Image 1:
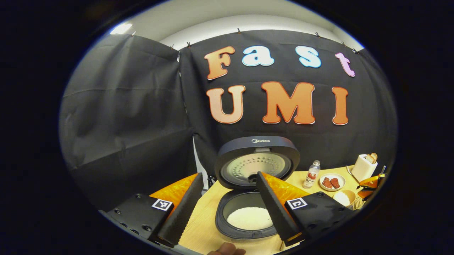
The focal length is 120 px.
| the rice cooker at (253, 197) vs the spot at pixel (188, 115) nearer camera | the rice cooker at (253, 197) |
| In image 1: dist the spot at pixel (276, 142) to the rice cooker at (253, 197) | 30.4 cm |
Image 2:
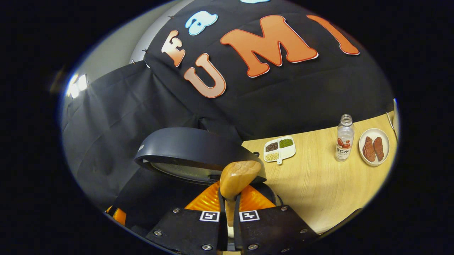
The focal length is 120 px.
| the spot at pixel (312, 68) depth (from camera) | 31.3 cm |
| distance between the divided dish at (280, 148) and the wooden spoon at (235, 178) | 51.0 cm |
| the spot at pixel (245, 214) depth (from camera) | 6.0 cm |
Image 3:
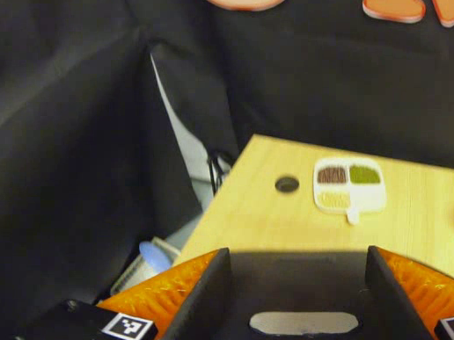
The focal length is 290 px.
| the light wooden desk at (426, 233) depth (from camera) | 45.2 cm |
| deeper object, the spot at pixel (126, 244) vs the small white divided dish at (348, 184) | the spot at pixel (126, 244) |
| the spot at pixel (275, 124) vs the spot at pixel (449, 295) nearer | the spot at pixel (449, 295) |
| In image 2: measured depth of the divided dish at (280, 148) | 52.6 cm |
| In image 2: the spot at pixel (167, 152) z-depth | 9.5 cm |
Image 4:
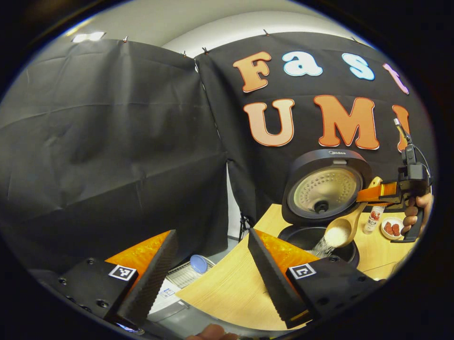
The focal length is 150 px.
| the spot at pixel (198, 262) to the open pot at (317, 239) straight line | 112.7 cm |
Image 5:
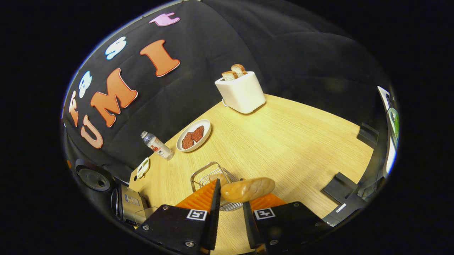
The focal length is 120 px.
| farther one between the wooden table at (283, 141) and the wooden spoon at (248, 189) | the wooden table |
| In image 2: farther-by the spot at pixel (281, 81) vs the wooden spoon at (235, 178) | 34.5 cm |
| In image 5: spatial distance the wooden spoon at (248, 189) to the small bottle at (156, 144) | 47.7 cm |
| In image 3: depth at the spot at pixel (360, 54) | 47.5 cm |
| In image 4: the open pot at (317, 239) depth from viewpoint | 37.1 cm |
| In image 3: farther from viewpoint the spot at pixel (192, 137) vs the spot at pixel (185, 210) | the spot at pixel (185, 210) |
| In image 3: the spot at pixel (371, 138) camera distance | 63.0 cm |
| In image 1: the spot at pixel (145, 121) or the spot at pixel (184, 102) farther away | the spot at pixel (184, 102) |
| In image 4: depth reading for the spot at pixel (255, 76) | 78.0 cm |
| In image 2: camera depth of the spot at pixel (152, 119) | 73.5 cm |
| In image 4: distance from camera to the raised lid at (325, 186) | 30.9 cm |
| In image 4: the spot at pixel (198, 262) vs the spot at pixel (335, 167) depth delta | 83.6 cm |
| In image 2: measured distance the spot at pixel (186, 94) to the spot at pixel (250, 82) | 52.8 cm |
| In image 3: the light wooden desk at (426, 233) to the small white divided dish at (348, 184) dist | 21.9 cm |
